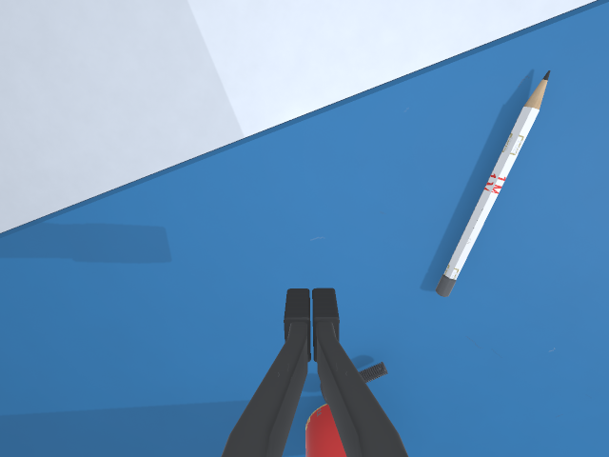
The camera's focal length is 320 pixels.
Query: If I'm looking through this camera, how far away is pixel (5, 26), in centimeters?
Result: roughly 76.5 cm
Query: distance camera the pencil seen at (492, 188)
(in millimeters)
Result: roughly 162 mm
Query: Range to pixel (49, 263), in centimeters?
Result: roughly 17.6 cm
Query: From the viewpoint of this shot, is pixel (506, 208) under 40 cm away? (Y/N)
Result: Y
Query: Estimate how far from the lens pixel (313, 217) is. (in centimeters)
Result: roughly 17.2 cm
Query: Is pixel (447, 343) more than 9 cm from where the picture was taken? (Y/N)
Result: Y
